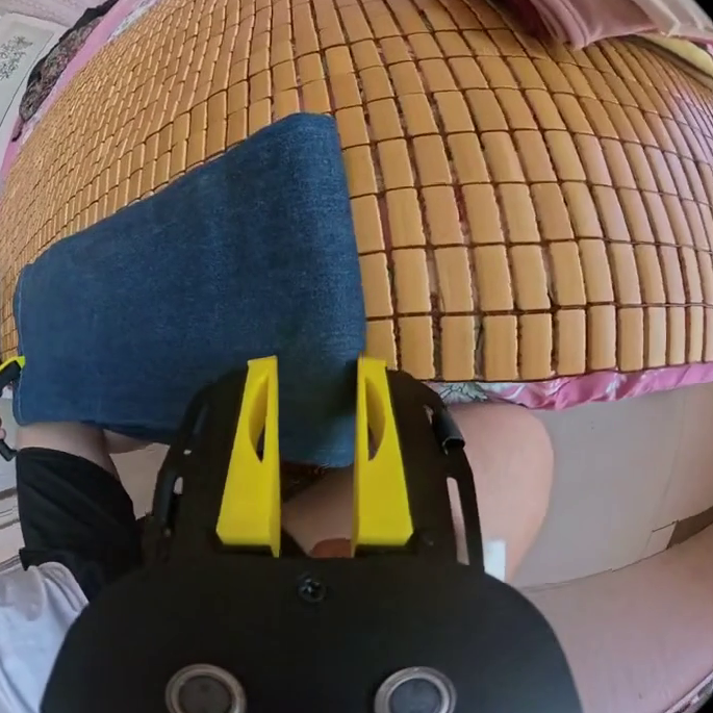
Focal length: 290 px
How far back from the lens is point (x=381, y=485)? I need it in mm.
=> 70 mm.
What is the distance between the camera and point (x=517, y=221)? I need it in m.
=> 0.161 m.
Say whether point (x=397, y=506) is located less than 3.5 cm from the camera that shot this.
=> No.
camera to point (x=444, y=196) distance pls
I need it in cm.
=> 16.9 cm.
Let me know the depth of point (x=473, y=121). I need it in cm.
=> 15.9 cm.
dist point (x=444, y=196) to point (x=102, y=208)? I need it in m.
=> 0.394 m.
